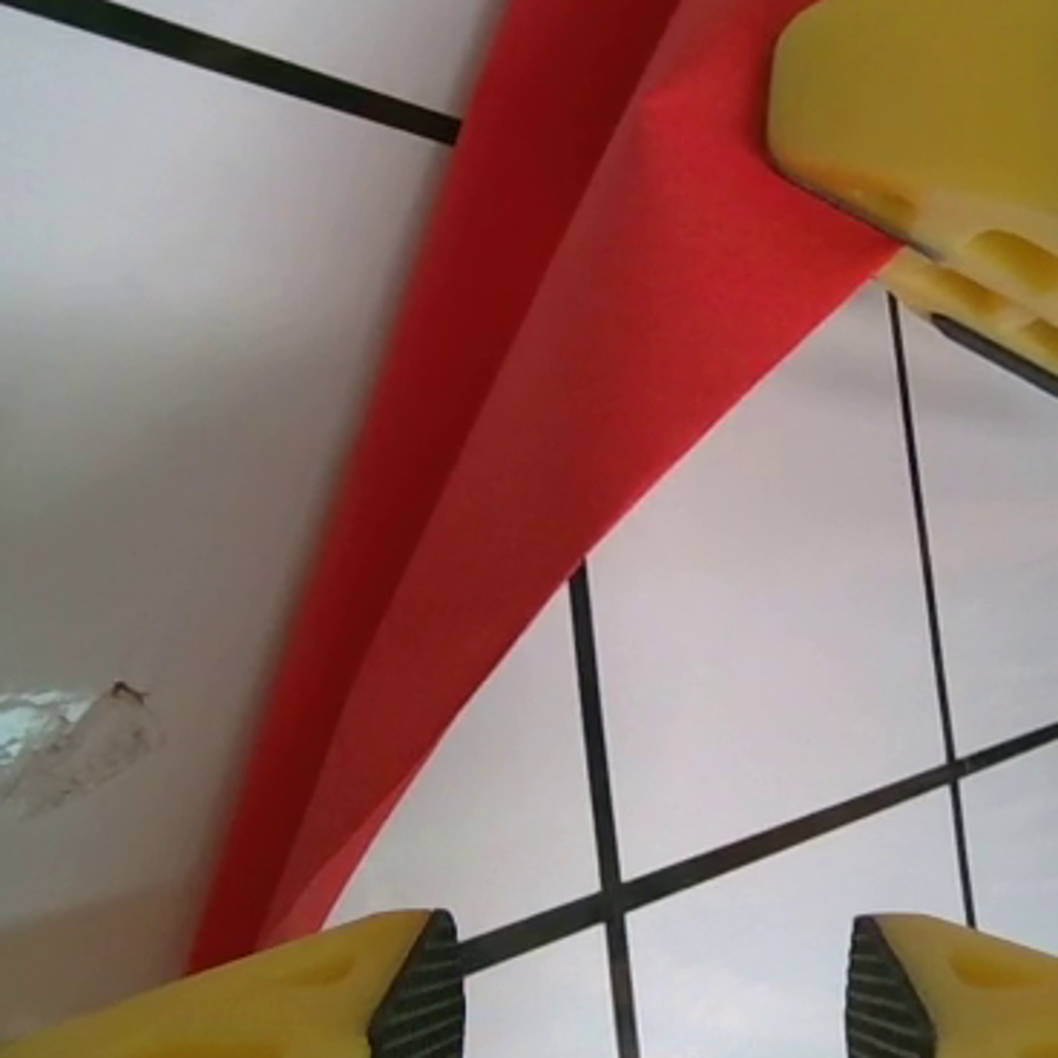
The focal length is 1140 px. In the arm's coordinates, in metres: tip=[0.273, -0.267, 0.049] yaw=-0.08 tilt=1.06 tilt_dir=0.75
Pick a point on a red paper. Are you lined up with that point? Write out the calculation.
Red paper: at (697, 268)
Spot straight below the gripper: (358, 932)
Offset right in the picture ≈ 0.005 m
Offset up in the picture ≈ 0.064 m
Picture right, in the arm's axes = (cos(yaw), sin(yaw)) = (cos(-0.08), sin(-0.08)) = (0.997, -0.080)
Picture up, in the arm's axes = (-sin(yaw), cos(yaw)) = (0.080, 0.997)
Move = offset right * picture right + offset up * picture up = 0.005 * (0.997, -0.080) + 0.064 * (0.080, 0.997) = (0.010, 0.063) m
New position = tip + move = (0.273, -0.267) + (0.010, 0.063) = (0.283, -0.204) m
Distance to move = sqrt(0.010^2 + 0.063^2) = 0.064 m
Lined up (within 0.02 m)? 0.064 >= 0.02, so no
